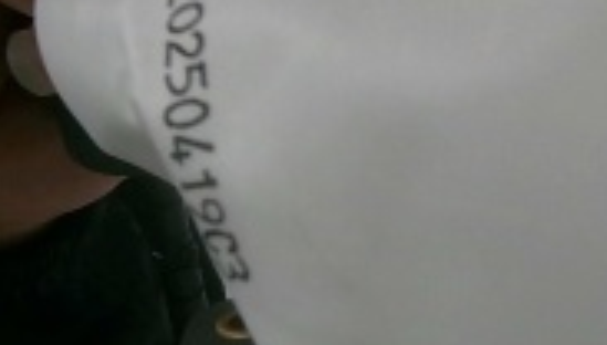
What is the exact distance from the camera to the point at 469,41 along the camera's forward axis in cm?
6.0

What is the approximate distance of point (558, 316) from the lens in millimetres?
58

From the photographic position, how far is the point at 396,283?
68mm

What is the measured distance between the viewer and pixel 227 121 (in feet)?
0.247

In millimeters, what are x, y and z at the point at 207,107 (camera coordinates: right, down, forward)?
(-9, -7, 76)

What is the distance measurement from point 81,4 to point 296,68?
31mm

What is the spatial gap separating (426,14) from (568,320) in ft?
0.096

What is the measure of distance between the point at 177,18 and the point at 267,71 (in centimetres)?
1.3

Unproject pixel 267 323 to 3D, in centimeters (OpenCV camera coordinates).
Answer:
(-0.4, 1.6, 7.9)

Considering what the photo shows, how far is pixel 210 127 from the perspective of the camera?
3.00 inches

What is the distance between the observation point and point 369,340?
0.072 metres

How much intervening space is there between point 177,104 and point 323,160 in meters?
0.018

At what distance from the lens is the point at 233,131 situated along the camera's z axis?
7.5cm

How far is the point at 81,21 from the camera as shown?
8.7 centimetres

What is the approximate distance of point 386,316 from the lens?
70mm

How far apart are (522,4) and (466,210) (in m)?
0.018

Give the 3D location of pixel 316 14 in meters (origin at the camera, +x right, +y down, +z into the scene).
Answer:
(0.002, -0.015, 0.069)

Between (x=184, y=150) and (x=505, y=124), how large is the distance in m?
0.035
